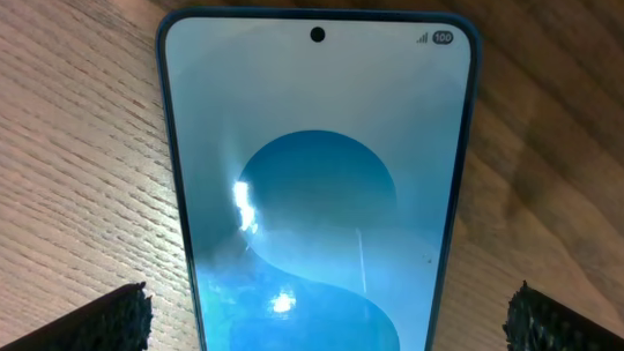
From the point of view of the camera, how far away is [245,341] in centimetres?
12.1

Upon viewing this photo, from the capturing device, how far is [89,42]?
9.8 centimetres

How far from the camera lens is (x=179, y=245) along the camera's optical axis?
119mm

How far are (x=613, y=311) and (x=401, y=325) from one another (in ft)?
0.25

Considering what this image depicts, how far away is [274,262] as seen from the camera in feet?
0.36

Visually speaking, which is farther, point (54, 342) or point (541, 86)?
point (541, 86)

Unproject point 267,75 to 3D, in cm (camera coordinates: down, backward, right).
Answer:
(-2.4, -9.0, -1.0)

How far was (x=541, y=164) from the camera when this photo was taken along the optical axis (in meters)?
0.10

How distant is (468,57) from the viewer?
0.09 m

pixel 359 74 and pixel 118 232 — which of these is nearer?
pixel 359 74

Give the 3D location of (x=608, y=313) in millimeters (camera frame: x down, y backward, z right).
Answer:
(48, -123, 103)

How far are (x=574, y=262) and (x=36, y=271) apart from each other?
175mm

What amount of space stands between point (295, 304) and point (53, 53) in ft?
0.31

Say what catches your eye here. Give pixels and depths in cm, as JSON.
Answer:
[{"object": "phone", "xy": [319, 198], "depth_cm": 10.1}]

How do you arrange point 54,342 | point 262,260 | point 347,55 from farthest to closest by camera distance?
point 262,260, point 347,55, point 54,342

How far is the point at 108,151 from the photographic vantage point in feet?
0.36

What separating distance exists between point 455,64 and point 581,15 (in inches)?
1.43

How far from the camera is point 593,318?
4.90 inches
